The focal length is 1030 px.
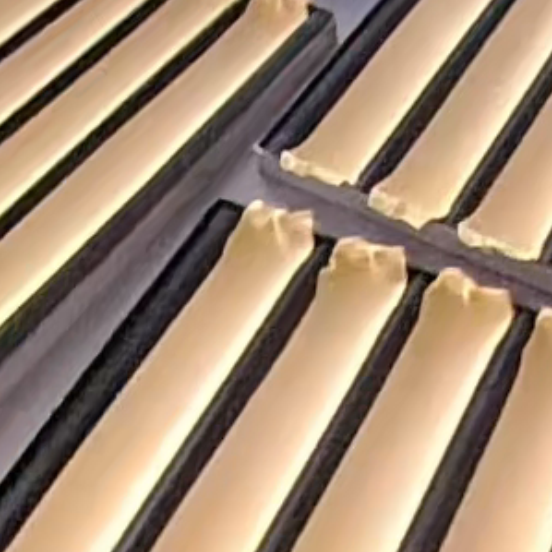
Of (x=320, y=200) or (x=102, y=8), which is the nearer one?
(x=320, y=200)

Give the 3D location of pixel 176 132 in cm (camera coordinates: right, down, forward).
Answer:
(-10.4, -15.0, 107.1)

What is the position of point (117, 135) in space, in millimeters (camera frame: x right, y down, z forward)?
(-159, -141, 1032)

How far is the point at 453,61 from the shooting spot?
1061mm

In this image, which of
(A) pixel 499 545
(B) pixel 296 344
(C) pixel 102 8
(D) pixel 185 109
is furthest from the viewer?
(C) pixel 102 8

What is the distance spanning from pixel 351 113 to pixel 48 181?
12.12 inches

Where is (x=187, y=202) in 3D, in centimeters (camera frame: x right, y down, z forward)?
(-7.9, -6.7, 92.7)

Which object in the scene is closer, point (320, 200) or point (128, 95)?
point (320, 200)

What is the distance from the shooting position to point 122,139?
40.24 inches

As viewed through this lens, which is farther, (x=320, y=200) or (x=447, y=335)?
(x=320, y=200)

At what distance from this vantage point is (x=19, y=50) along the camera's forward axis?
4.047 feet

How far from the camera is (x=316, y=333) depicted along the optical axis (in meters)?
0.88

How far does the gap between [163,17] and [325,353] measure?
0.46 meters

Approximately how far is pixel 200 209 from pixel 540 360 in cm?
32.3

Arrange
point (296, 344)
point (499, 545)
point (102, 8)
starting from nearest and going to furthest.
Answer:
point (499, 545)
point (296, 344)
point (102, 8)

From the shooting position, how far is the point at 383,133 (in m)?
1.02

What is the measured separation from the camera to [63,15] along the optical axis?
1.21 m

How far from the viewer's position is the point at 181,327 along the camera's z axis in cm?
90.2

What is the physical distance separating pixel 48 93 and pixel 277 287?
14.60 inches

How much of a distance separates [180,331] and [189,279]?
0.170 feet

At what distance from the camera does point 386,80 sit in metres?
1.10

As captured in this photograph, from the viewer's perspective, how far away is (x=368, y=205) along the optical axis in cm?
91.7

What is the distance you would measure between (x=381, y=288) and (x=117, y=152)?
1.060 feet
